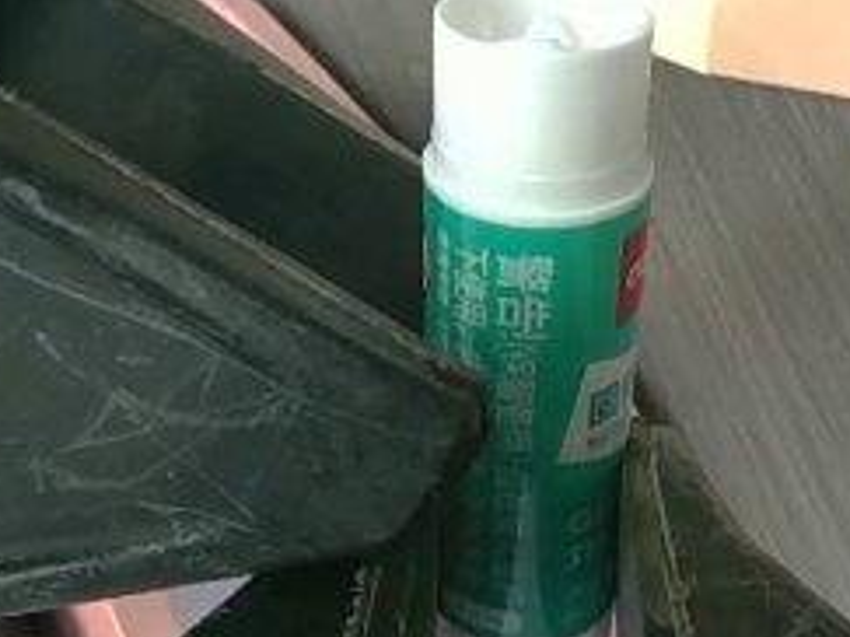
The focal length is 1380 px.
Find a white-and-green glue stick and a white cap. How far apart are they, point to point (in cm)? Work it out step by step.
White-and-green glue stick: at (540, 159), depth: about 10.7 cm
White cap: at (540, 54), depth: about 10.2 cm
Offset in the image plane: about 0.7 cm
Depth offset = 10.7 - 10.2 = 0.5 cm
Straight-line distance = sqrt(offset in the image plane^2 + depth offset^2) = sqrt(0.7^2 + 0.5^2) = 0.9 cm
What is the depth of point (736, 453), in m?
0.436
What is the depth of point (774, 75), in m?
0.384
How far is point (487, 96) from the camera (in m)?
0.105
